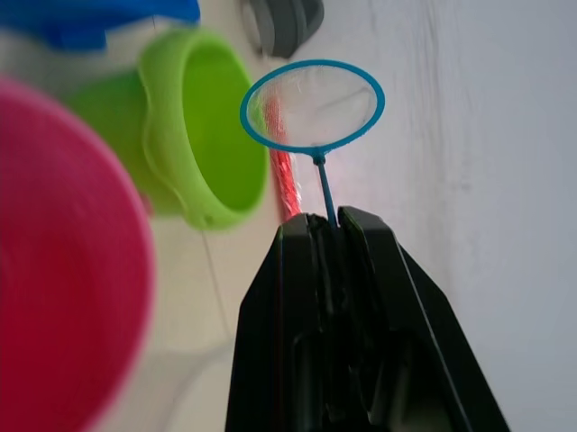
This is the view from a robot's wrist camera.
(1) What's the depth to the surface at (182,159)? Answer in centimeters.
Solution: 17.9 centimeters
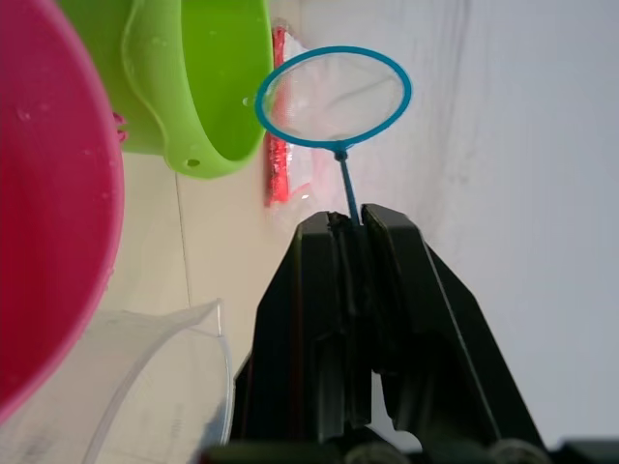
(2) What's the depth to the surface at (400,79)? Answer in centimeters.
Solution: 18.0 centimeters
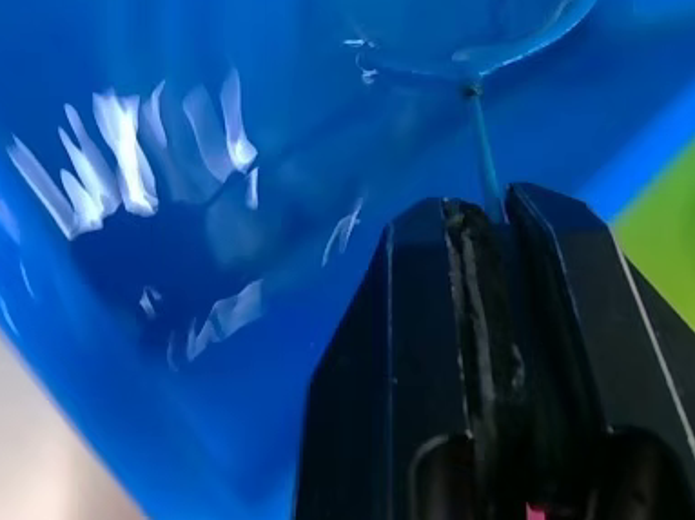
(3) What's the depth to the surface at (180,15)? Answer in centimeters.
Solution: 15.2 centimeters
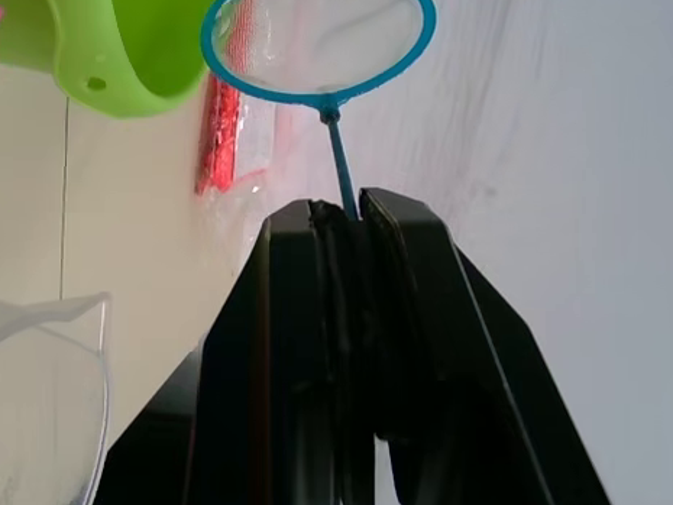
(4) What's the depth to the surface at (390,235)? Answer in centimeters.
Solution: 7.3 centimeters
